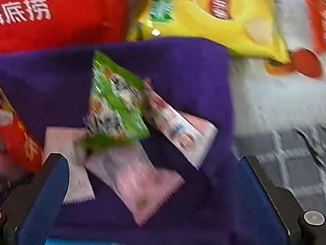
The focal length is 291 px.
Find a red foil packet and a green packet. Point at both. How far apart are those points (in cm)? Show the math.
Red foil packet: pixel (18, 140), depth ~ 24.1 cm
Green packet: pixel (114, 102), depth ~ 22.8 cm
Gap across the image ~ 10.0 cm
Depth gap = 24.1 - 22.8 = 1.3 cm
Distance = sqrt(gap across the image**2 + depth gap**2) = sqrt(10.0**2 + 1.3**2) = 10.1 cm
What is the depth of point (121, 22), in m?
0.350
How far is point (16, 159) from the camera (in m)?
0.240
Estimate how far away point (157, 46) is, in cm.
31.9
